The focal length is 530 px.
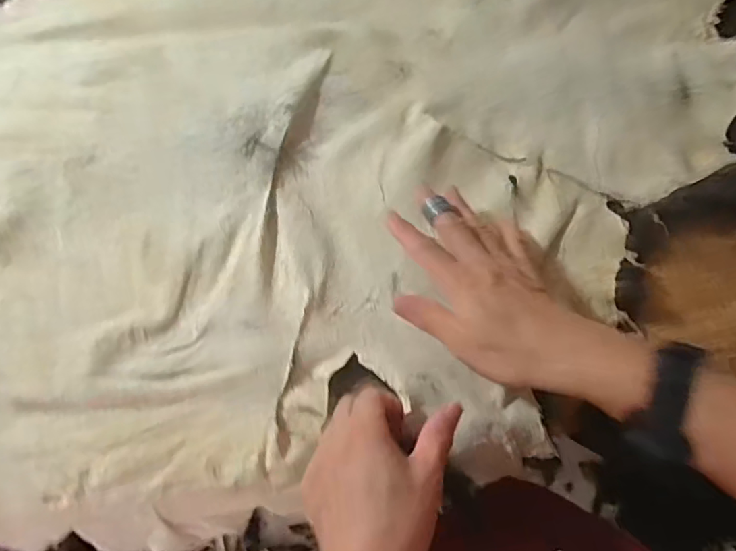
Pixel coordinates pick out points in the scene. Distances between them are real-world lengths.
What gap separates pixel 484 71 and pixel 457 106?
0.045 metres

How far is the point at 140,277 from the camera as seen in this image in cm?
43.9

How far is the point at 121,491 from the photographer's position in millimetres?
393

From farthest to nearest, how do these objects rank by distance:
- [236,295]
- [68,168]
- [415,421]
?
[68,168], [236,295], [415,421]

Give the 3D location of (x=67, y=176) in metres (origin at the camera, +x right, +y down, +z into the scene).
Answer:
(-0.265, -0.088, 0.473)

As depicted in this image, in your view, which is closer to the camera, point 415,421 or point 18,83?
point 415,421

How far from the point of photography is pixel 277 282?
432 mm

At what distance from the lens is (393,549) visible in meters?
0.297

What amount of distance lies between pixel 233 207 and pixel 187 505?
0.239 m

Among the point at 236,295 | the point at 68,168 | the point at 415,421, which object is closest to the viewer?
the point at 415,421

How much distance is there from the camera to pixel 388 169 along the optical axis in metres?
0.456

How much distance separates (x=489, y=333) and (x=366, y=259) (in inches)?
5.20

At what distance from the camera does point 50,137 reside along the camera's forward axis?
0.484 metres

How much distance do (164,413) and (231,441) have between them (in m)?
0.056

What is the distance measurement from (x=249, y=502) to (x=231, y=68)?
14.93 inches

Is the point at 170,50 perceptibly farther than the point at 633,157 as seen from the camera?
Yes

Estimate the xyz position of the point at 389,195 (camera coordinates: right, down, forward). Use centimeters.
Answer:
(1.9, -6.7, 44.7)

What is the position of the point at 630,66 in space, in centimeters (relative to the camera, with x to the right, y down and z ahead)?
(23.8, -18.9, 47.9)

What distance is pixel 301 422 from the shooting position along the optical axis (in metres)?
0.401

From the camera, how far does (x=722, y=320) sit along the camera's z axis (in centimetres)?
42.0

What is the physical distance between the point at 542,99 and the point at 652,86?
0.320 feet

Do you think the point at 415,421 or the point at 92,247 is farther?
the point at 92,247

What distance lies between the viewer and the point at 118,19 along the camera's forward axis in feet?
1.704
